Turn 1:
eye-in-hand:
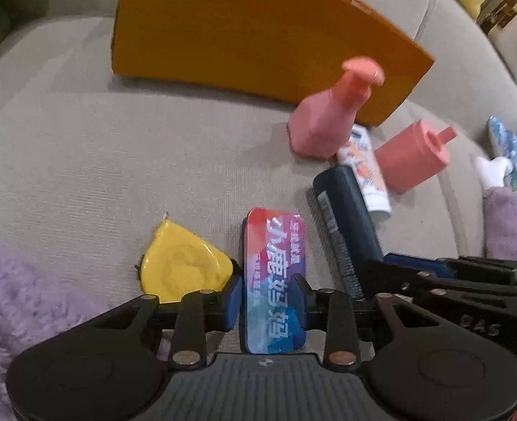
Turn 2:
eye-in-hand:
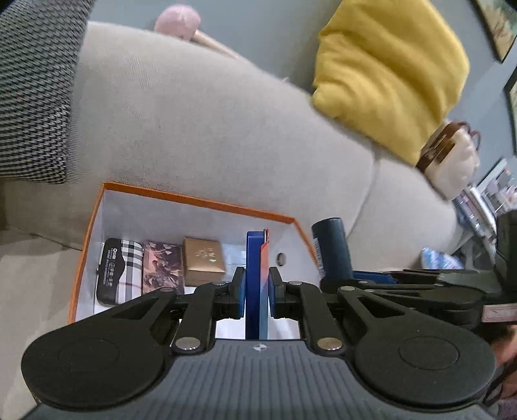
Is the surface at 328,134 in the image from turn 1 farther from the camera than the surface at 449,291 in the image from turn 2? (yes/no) yes
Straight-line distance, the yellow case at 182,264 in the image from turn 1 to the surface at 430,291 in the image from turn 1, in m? around 0.134 m
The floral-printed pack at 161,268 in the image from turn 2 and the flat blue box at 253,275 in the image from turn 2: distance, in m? around 0.222 m
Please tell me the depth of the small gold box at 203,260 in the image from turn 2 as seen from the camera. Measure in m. around 0.332 m
